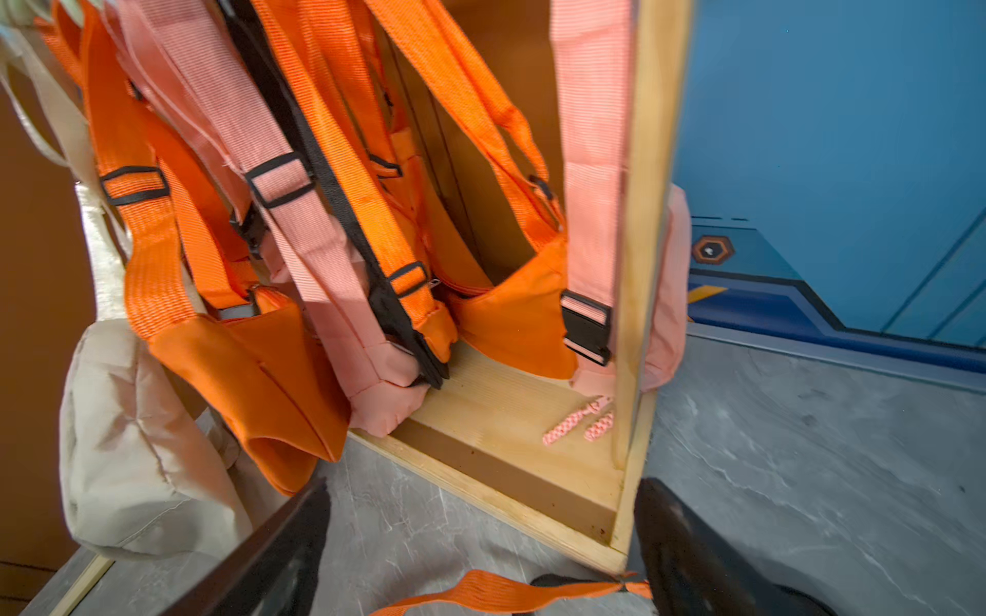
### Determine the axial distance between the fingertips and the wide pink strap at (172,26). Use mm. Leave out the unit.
203

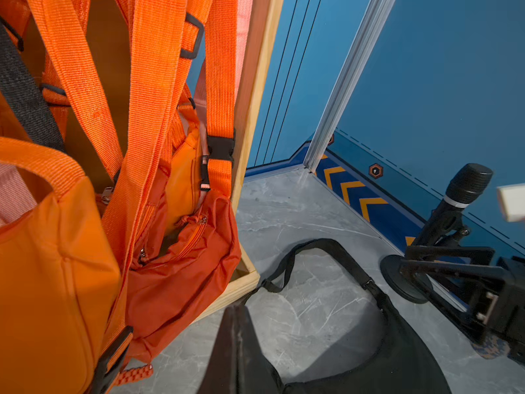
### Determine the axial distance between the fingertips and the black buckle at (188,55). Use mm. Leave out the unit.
156

